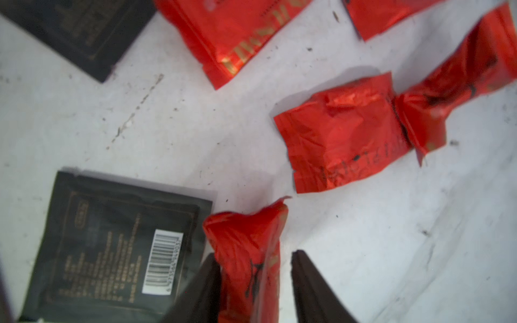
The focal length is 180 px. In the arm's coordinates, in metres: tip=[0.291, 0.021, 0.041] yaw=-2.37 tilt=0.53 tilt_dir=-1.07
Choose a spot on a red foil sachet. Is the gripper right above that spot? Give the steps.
Red foil sachet: pixel (246, 232)
Going straight down, the gripper lands at: (256, 261)
Error right in the picture ~ -0.007 m
Error up in the picture ~ 0.020 m
Picture right, in the arm's axes = (cos(yaw), sin(yaw)) = (cos(-2.37), sin(-2.37)) = (-0.717, -0.697)
Picture up, in the arm's axes = (-sin(yaw), cos(yaw)) = (0.697, -0.717)
Move = error right * picture right + error up * picture up = -0.007 * (-0.717, -0.697) + 0.020 * (0.697, -0.717) = (0.019, -0.009) m
Target = tip + move = (0.291, 0.021) + (0.019, -0.009) = (0.310, 0.012) m
Distance to move = sqrt(0.019**2 + (-0.009)**2) = 0.021 m
Lined up (within 0.02 m)? 0.021 >= 0.02, so no
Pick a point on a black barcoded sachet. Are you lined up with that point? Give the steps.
Black barcoded sachet: pixel (112, 246)
Going straight down, the gripper lands at: (256, 261)
Error right in the picture ~ -0.083 m
Error up in the picture ~ 0.002 m
Picture right, in the arm's axes = (cos(yaw), sin(yaw)) = (cos(-2.37), sin(-2.37)) = (-0.717, -0.697)
Picture up, in the arm's axes = (-sin(yaw), cos(yaw)) = (0.697, -0.717)
Move = error right * picture right + error up * picture up = -0.083 * (-0.717, -0.697) + 0.002 * (0.697, -0.717) = (0.061, 0.056) m
Target = tip + move = (0.291, 0.021) + (0.061, 0.056) = (0.352, 0.077) m
Distance to move = sqrt(0.061**2 + 0.056**2) = 0.083 m
Lined up (within 0.02 m)? 0.083 >= 0.02, so no
